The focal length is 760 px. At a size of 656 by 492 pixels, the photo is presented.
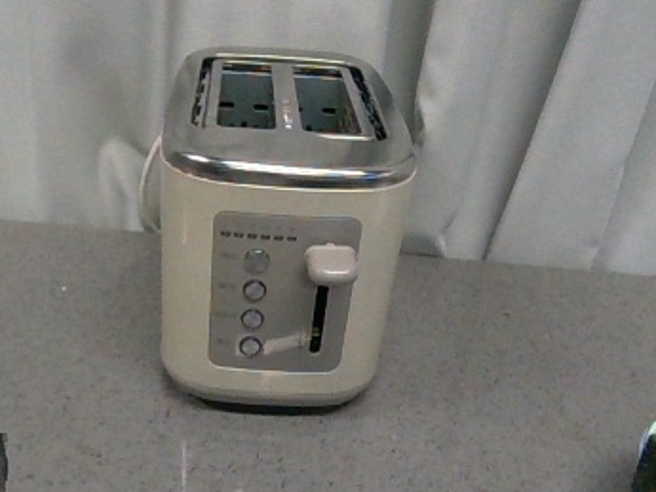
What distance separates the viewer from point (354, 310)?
1.533 feet

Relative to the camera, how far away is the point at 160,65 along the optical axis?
0.669m

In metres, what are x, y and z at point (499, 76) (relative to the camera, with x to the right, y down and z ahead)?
(0.139, -0.138, 0.659)

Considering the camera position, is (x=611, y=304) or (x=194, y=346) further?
(x=611, y=304)

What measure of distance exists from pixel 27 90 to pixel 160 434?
36.3 centimetres

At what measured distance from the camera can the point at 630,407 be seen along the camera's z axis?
0.569 m

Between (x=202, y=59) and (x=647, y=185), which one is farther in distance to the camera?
(x=647, y=185)

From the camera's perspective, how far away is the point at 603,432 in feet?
1.770

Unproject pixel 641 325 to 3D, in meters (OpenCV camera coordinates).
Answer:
(0.267, 0.070, 0.678)

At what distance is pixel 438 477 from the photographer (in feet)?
1.563

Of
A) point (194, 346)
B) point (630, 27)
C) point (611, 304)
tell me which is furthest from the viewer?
point (611, 304)

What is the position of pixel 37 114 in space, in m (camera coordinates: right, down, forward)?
(-0.261, -0.118, 0.669)

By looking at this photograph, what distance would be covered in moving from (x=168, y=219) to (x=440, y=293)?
1.035 ft

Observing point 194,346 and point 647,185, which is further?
point 647,185

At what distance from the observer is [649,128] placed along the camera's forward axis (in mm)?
693

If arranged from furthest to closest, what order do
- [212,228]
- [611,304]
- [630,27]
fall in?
1. [611,304]
2. [630,27]
3. [212,228]

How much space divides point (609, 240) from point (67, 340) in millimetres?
503

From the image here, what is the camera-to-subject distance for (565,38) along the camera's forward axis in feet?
2.122

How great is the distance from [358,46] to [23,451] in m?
0.407

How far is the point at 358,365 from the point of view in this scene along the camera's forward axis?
1.624 feet

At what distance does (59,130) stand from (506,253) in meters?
0.431

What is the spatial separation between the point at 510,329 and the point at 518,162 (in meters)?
0.155

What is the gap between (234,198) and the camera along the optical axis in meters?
0.423
